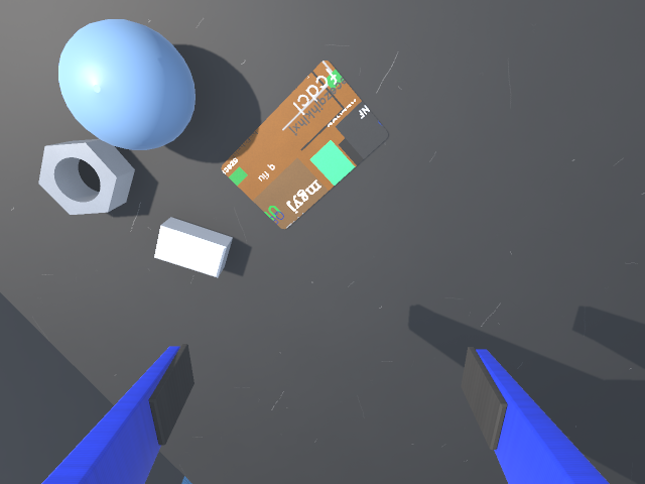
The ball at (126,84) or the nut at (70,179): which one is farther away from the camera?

nut

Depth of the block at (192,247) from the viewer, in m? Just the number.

0.216

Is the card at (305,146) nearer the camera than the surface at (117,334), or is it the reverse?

card at (305,146)

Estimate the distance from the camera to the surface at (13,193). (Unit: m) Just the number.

0.223

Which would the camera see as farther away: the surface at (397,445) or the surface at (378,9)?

surface at (397,445)

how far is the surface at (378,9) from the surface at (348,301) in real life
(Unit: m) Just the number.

0.172

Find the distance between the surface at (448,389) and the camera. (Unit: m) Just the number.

0.278

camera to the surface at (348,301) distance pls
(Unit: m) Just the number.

0.249

